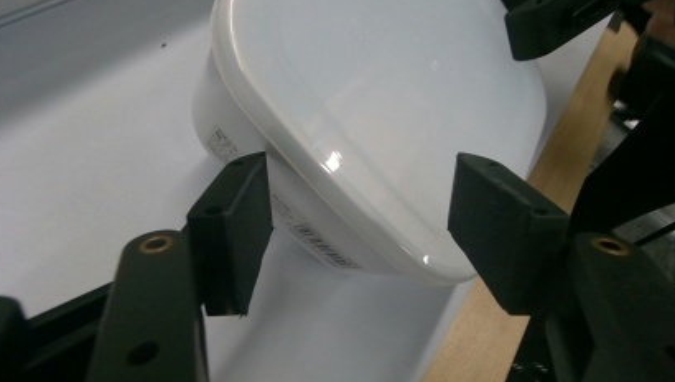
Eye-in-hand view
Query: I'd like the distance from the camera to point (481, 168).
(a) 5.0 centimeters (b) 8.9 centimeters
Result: (b)
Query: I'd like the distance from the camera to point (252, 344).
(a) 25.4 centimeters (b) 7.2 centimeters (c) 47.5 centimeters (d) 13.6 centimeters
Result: (d)
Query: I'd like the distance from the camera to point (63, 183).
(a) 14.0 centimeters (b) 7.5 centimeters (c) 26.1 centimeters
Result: (a)
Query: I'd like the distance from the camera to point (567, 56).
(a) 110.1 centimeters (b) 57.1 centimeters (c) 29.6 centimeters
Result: (c)
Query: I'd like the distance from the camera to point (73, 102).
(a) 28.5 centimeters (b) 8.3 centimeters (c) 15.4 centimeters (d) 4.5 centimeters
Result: (c)
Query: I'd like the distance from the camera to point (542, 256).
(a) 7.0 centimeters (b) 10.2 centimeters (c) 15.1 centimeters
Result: (a)
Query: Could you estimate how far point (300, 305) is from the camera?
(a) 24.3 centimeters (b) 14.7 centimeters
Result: (b)
